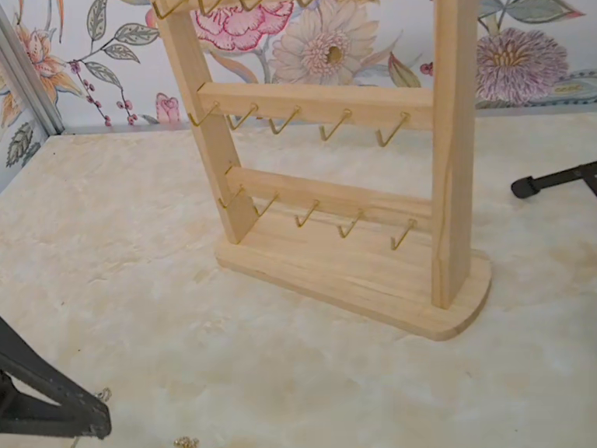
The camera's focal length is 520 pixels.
Between the spot at pixel column 12, row 12 and the spot at pixel column 116, row 384, the greater distance from the camera belongs to the spot at pixel column 12, row 12.
The estimated distance from the spot at pixel column 12, row 12 to the spot at pixel column 483, row 442 is 87.1cm.
Between the spot at pixel column 383, row 278 and the spot at pixel column 268, row 14, the one that lies farther from the camera is the spot at pixel column 268, row 14.
